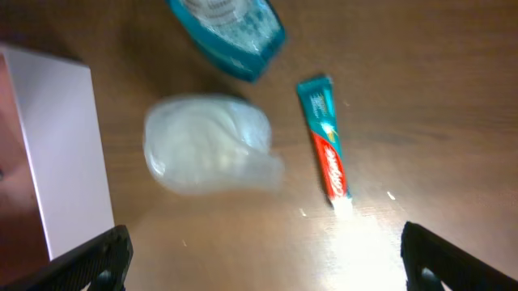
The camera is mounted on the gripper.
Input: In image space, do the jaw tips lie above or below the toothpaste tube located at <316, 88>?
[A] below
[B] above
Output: [A]
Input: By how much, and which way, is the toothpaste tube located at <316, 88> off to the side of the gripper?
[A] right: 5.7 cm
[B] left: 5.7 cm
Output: [A]
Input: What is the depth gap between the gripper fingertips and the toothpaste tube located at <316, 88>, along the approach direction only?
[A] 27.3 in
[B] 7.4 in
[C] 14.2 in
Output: [B]
